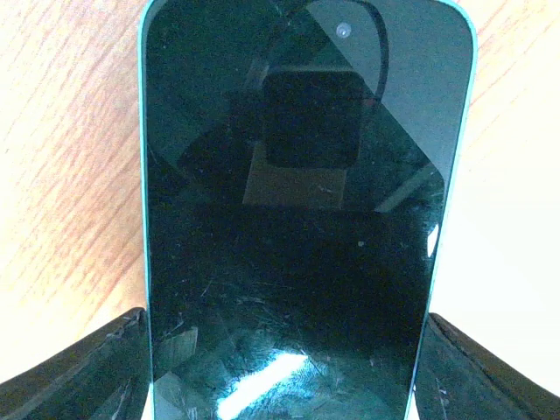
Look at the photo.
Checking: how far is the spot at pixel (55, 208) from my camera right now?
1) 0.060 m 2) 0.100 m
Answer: 2)
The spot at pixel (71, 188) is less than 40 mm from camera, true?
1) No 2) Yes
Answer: 1)
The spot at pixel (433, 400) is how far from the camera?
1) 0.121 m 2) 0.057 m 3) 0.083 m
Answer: 3)
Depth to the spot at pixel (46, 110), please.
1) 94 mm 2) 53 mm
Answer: 1)
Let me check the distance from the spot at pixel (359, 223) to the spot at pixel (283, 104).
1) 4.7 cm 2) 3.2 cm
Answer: 2)
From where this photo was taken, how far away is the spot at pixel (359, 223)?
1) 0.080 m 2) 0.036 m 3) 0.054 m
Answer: 1)
